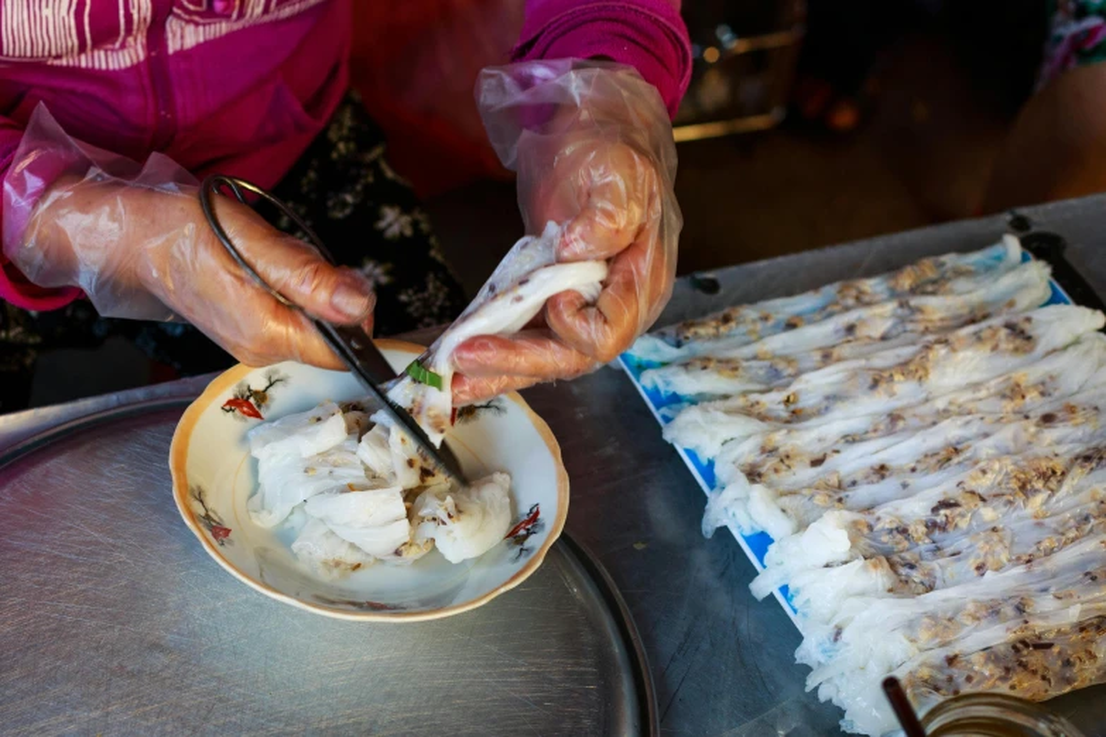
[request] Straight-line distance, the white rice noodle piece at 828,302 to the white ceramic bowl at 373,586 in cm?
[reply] 28.5 centimeters
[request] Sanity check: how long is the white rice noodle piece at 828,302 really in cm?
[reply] 20.6 centimeters
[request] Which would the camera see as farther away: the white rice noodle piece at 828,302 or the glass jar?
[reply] the white rice noodle piece
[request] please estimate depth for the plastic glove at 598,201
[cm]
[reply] 63.1 centimeters
